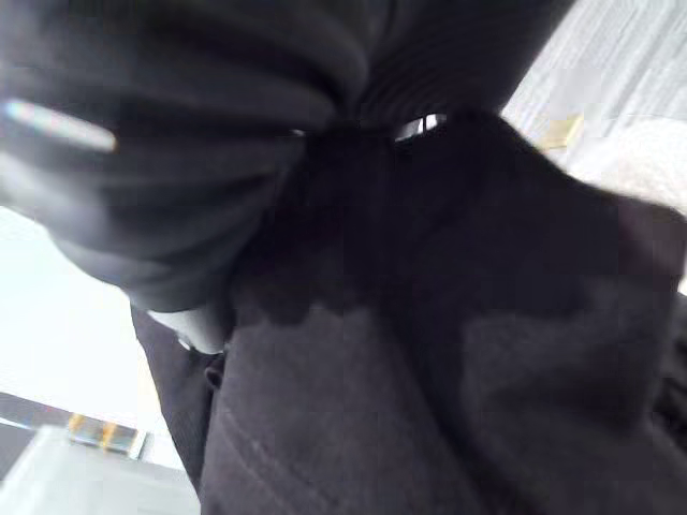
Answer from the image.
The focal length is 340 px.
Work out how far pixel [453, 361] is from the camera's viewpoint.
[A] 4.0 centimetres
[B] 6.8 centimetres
[B] 6.8 centimetres

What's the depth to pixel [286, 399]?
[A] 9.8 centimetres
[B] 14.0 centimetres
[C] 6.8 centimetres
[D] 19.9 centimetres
[C] 6.8 centimetres

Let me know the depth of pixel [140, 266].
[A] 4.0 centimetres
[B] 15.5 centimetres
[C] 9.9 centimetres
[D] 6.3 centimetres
[D] 6.3 centimetres

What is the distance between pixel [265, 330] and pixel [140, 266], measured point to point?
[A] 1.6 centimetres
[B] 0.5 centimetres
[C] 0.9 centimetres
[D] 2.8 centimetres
[D] 2.8 centimetres

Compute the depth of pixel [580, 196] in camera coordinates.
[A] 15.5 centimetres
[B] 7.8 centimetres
[B] 7.8 centimetres

